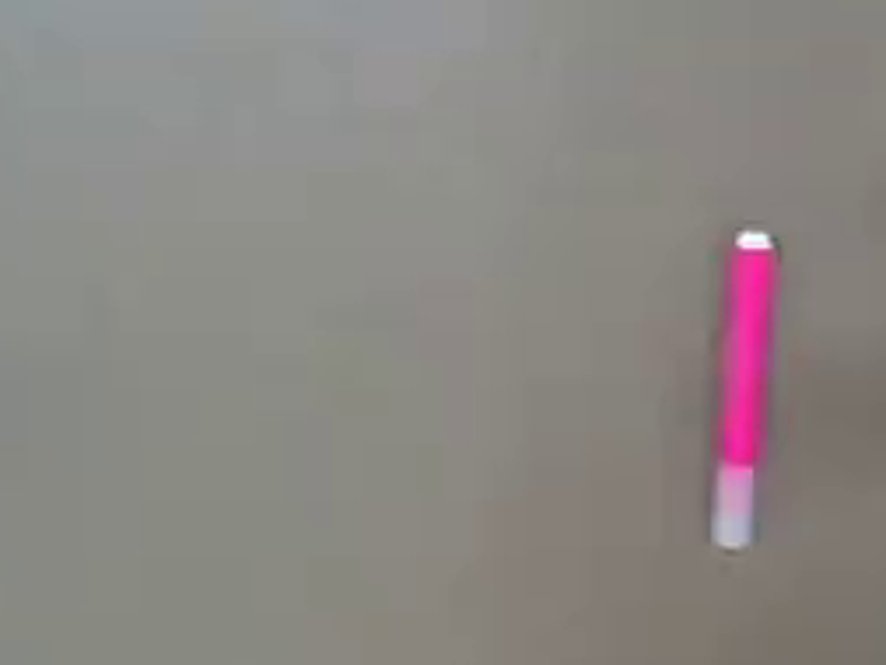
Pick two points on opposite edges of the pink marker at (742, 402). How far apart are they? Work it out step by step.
Real span ≈ 13.3 cm
Edge pixels: (732, 547), (754, 233)
Span in the image = √((754 − 732)² + (547 − 233)²) = 315 px
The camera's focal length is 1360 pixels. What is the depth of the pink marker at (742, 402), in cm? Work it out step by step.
Distance = focal length × real span ÷ span in the image = 1360 × 13.3 ÷ 315 = 57.4 cm
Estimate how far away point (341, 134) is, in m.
0.554
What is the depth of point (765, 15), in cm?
54.4
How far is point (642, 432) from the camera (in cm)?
57.2
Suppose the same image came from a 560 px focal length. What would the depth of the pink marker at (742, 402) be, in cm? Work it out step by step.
Distance = focal length × real span ÷ span in the image = 560 × 13.3 ÷ 315 = 23.6 cm
